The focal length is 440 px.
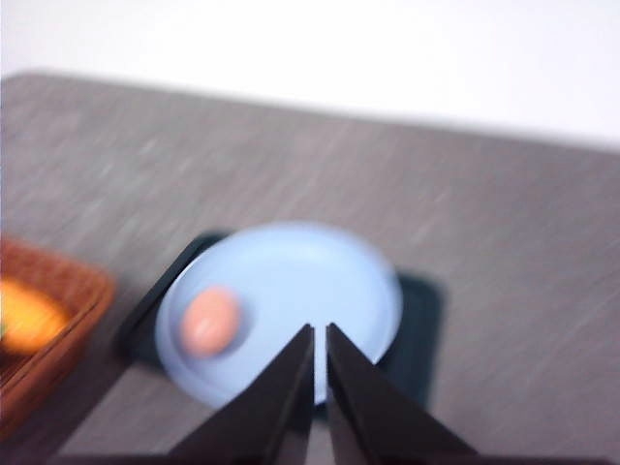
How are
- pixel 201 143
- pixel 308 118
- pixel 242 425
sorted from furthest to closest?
pixel 308 118, pixel 201 143, pixel 242 425

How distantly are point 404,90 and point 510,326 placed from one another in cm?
42.3

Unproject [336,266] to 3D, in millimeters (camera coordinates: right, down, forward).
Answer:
(18, 35, 427)

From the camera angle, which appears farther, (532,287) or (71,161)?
(71,161)

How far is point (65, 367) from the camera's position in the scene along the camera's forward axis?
33.5 centimetres

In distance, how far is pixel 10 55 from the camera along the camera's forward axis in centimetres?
86.2

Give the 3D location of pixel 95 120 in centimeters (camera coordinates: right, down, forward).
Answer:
(-35.6, -17.7, 70.5)

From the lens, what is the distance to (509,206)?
1.730 ft

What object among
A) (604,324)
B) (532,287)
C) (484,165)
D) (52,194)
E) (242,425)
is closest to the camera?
(242,425)

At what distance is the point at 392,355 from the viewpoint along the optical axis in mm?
362

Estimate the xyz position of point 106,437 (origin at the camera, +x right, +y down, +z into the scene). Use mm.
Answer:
(-152, 148, 315)

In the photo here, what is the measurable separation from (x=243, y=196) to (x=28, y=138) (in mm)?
376

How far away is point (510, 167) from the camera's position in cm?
59.4

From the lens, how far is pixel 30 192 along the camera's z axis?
553mm

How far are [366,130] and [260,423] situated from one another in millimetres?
637

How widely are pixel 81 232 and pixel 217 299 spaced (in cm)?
23.6

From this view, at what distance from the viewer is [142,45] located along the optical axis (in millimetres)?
765

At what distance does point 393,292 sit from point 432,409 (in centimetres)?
9.6

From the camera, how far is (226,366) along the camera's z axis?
349mm

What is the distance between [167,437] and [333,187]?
34.3 cm

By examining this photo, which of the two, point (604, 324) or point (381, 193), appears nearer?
point (604, 324)

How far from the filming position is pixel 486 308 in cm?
40.6

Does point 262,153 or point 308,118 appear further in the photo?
point 308,118
